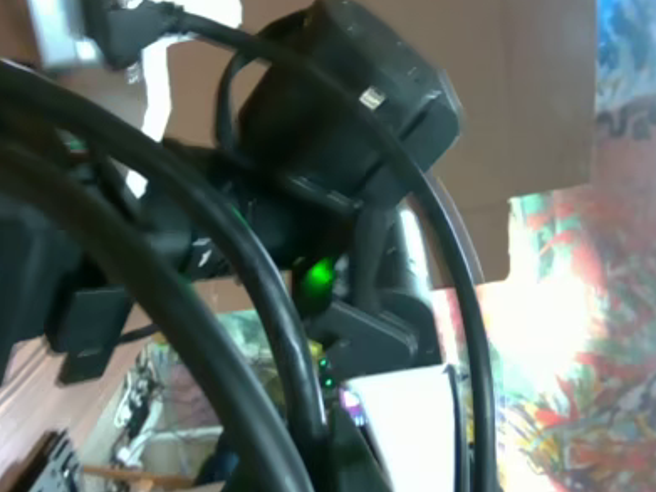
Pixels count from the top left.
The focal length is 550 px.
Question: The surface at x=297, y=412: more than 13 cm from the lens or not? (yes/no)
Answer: No.

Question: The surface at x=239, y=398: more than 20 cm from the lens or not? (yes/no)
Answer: No.

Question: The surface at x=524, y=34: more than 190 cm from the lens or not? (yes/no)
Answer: No.

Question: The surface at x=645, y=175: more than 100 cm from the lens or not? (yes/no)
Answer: Yes.

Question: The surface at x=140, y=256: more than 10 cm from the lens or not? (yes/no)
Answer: No.

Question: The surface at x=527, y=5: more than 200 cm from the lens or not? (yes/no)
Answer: No.

